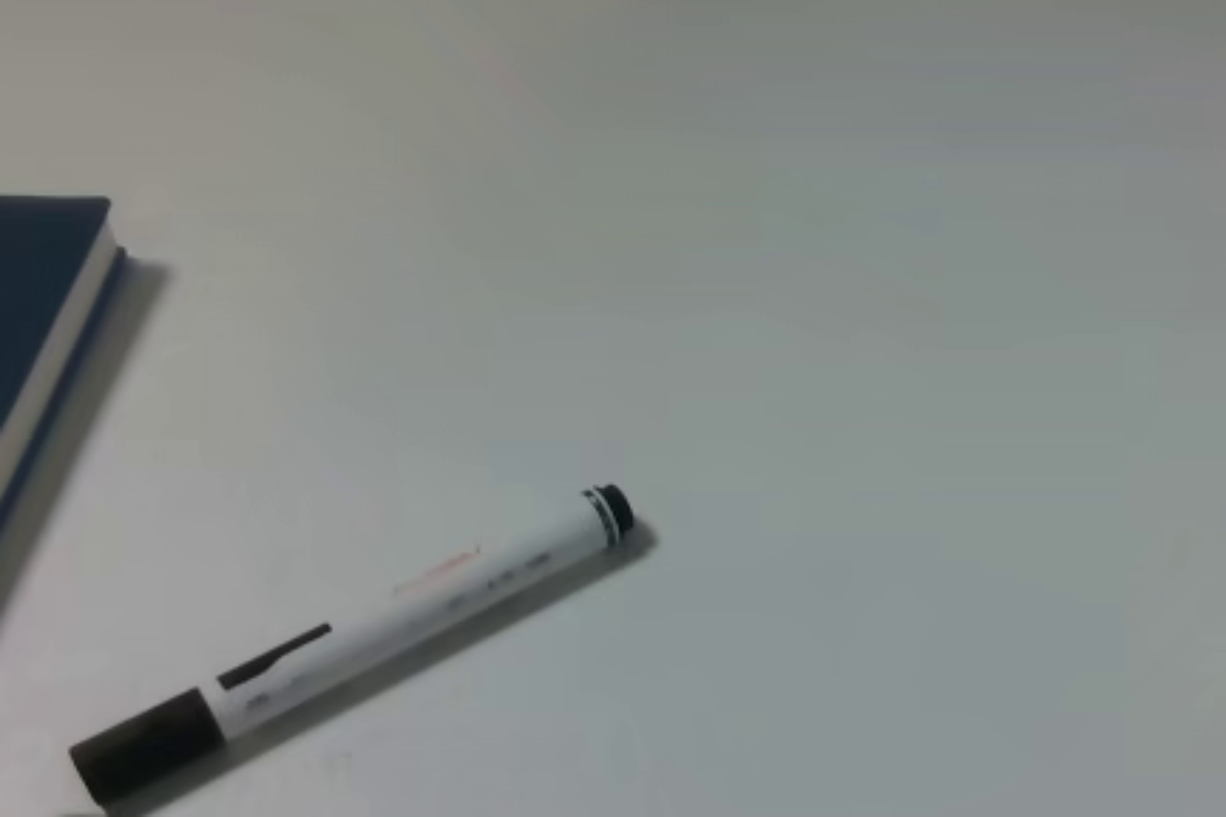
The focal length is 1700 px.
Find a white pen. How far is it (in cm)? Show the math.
Location: (183, 727)
Edge pixels: (83, 780), (628, 507)
Apparent size = √((628 − 83)² + (780 − 507)²) = 610 px
Physical size ≈ 14.3 cm
Distance from the camera = focal length × physical size ÷ apparent size = 1700 × 14.3 ÷ 610 = 39.9 cm
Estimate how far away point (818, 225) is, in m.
0.53
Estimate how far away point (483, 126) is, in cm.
55.7
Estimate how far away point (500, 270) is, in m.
0.51
